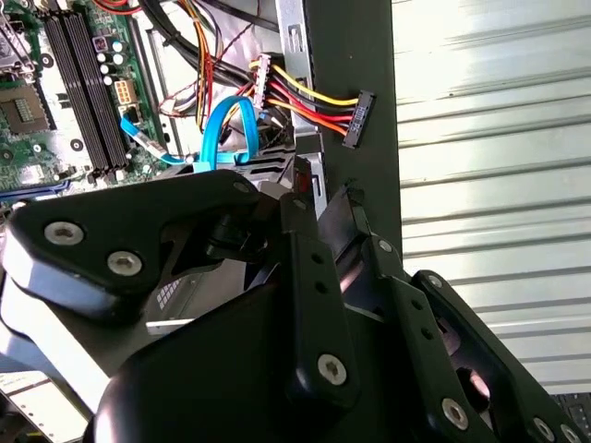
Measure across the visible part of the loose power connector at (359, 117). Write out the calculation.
True size ≈ 2.4 cm
Edge pixels: (350, 147), (368, 92)
Size in the image = √((368 - 350)² + (147 - 92)²) = 58 px
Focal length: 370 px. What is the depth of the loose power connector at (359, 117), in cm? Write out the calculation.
Distance = focal length × true size / size in the image = 370 × 2.4 / 58 = 15.3 cm
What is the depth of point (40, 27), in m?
0.309
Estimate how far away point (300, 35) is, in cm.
16.3
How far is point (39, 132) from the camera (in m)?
0.343
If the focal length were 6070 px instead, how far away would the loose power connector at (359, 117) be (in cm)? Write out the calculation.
Distance = focal length × true size / size in the image = 6070 × 2.4 / 58 = 251.2 cm
